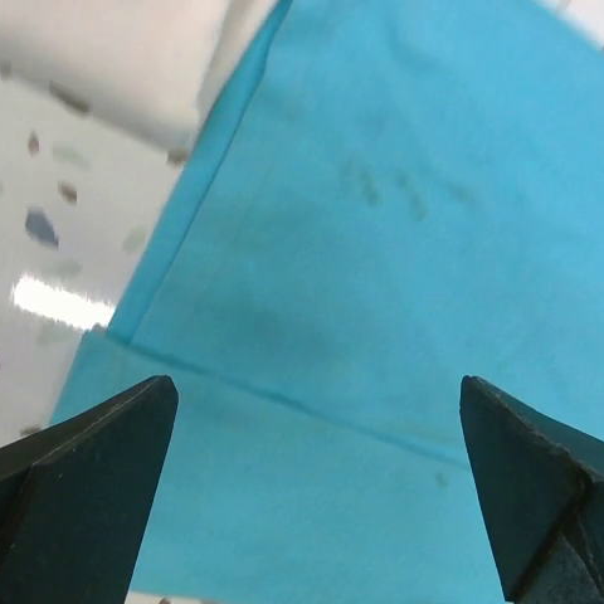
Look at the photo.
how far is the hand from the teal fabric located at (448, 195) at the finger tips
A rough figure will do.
~128 millimetres
